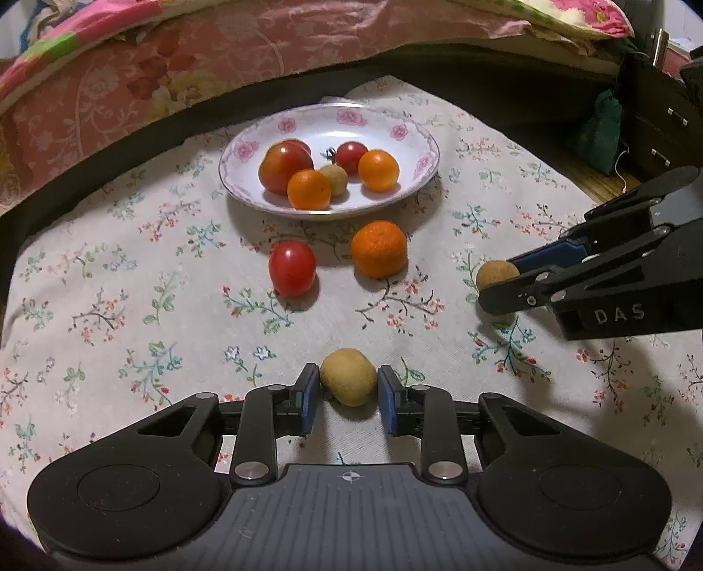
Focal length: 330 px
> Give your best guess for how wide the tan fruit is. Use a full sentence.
The width of the tan fruit is 2.8 cm.
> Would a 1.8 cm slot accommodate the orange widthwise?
No
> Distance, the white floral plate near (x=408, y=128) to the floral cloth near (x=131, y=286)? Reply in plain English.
Straight-line distance, the white floral plate to the floral cloth: 27.7 cm.
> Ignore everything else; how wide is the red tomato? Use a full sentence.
The red tomato measures 2.9 cm across.
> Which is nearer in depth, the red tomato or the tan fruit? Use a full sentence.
Comparing the red tomato with the tan fruit, the nearer to the camera is the tan fruit.
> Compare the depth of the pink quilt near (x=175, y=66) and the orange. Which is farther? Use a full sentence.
Checking the pink quilt against the orange, the farther from the camera turns out to be the pink quilt.
